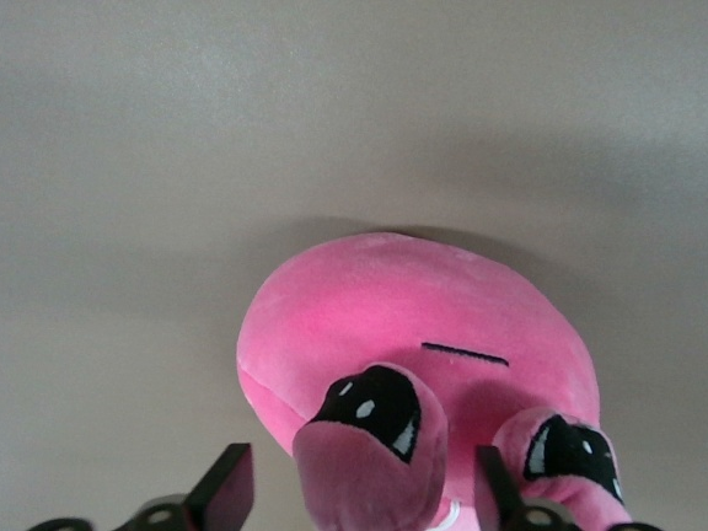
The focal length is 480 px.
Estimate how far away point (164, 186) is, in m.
0.29
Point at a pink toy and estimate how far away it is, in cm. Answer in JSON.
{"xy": [395, 353], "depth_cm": 18.0}
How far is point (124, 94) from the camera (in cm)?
27.2
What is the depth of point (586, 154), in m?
0.28
